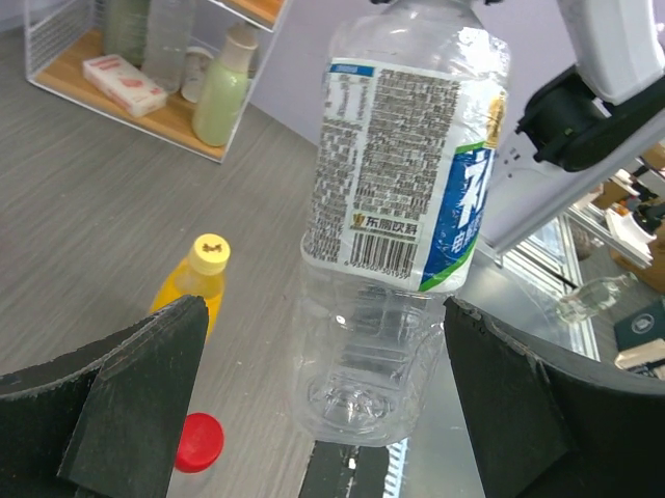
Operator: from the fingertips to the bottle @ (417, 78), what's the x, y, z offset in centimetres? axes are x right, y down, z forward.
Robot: (2.8, -7.0, -2.8)
